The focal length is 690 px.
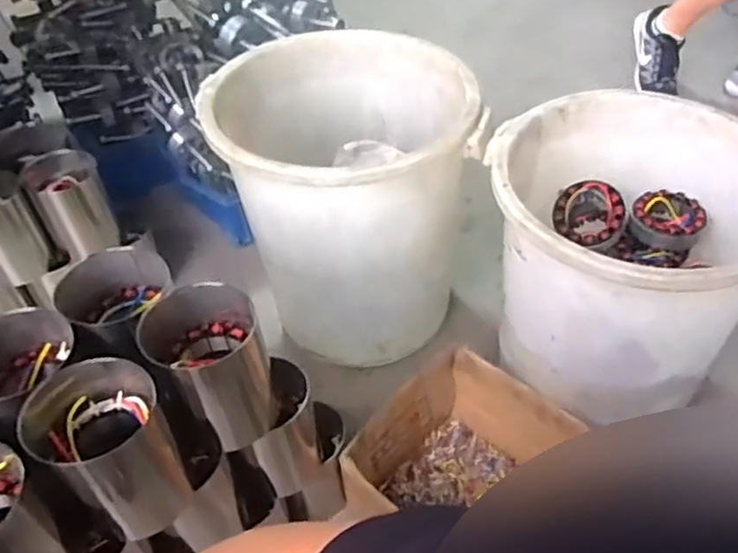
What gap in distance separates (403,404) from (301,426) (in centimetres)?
21.6

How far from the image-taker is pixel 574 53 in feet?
6.334

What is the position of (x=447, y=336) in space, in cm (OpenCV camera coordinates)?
(14.8, 11.2, 126.6)

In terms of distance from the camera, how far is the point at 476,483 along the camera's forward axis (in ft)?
3.541

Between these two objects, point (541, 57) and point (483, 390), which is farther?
point (541, 57)

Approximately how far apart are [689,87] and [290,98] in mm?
1170

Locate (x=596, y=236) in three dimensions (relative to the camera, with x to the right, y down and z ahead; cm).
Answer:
(36.1, -6.3, 106.3)

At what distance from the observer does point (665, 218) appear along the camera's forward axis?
3.462ft

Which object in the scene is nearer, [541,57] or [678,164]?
[678,164]

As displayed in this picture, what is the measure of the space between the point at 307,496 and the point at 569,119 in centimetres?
69.7

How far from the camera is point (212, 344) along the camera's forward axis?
0.818m

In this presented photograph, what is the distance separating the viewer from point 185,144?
1.371 m

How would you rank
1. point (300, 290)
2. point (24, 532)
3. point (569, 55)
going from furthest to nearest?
point (569, 55) → point (300, 290) → point (24, 532)

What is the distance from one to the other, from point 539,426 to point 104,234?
820 millimetres

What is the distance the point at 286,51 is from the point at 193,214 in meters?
0.510

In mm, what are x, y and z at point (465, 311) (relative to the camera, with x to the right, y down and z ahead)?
(186, 69, 1305)

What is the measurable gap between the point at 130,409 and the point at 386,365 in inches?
23.83

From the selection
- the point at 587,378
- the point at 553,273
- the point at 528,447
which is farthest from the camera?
the point at 528,447

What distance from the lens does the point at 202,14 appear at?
1.335 m

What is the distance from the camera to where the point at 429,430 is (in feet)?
3.655

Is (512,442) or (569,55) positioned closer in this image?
(512,442)

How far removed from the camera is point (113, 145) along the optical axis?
1579mm

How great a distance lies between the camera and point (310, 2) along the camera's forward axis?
1376mm
